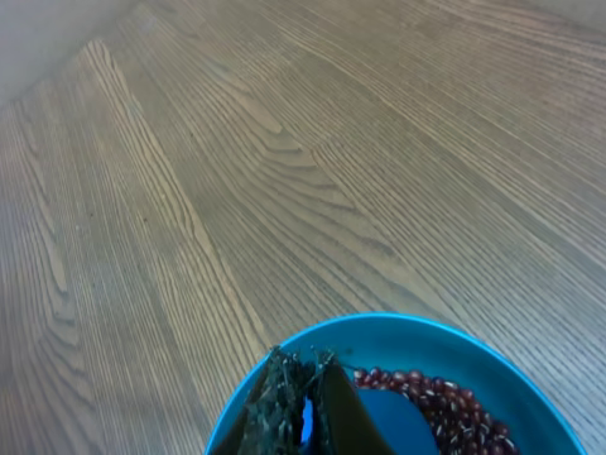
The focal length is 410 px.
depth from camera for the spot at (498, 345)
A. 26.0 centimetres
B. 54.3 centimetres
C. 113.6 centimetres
A. 26.0 centimetres
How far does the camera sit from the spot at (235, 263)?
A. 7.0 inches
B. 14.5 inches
B. 14.5 inches
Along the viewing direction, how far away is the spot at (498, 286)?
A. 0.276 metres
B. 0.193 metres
A. 0.276 metres
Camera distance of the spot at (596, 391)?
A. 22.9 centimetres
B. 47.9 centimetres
A. 22.9 centimetres
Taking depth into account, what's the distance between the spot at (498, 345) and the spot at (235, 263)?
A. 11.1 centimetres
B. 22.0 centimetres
B. 22.0 centimetres
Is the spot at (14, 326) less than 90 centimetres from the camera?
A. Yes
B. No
A. Yes
